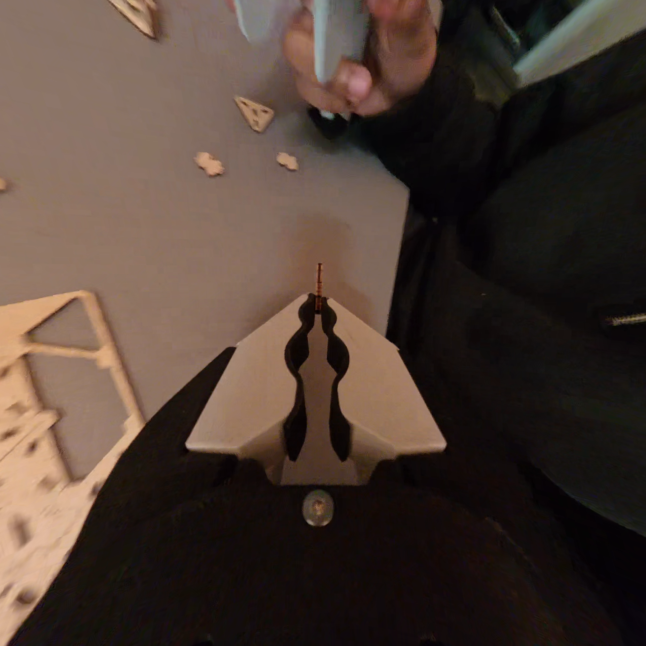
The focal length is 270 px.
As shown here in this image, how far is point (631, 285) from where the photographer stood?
18.7 cm

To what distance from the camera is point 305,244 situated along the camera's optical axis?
0.222 m

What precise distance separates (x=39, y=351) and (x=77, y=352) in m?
0.014

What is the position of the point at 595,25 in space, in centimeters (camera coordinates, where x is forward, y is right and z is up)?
(224.9, 226.3, 246.7)

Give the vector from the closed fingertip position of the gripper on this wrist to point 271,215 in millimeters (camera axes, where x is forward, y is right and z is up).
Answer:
(59, -40, 69)

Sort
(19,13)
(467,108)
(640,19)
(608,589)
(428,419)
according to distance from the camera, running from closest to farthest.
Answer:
(428,419), (19,13), (608,589), (467,108), (640,19)

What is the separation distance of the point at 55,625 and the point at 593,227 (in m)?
0.323

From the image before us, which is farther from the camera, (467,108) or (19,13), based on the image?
(467,108)

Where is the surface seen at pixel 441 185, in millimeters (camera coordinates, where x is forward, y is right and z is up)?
(303, 133, 154)

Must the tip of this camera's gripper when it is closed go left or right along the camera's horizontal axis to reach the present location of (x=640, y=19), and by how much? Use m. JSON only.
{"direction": "right", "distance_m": 2.301}

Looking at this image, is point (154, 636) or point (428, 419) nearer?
point (154, 636)

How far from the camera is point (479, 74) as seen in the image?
2.272 metres

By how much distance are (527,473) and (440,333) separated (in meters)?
0.121

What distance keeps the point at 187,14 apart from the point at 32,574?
35.7cm

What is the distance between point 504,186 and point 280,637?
355 mm

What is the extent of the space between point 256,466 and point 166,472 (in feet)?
0.064

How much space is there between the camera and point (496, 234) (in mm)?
258

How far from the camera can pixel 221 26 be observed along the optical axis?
22.4cm

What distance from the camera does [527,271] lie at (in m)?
0.230

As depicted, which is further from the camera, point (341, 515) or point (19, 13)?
point (19, 13)

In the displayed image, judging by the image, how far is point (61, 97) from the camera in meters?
0.156

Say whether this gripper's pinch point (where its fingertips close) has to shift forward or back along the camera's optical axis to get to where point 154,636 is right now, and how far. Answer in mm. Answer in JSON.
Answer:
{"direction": "back", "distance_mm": 116}

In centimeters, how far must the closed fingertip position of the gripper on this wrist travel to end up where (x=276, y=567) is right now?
12.2

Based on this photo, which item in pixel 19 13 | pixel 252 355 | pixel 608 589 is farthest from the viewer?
pixel 608 589

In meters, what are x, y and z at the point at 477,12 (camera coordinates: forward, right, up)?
(2.403, 1.368, 2.755)

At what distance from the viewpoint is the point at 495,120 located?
0.980 feet

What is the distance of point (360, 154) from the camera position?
280 millimetres
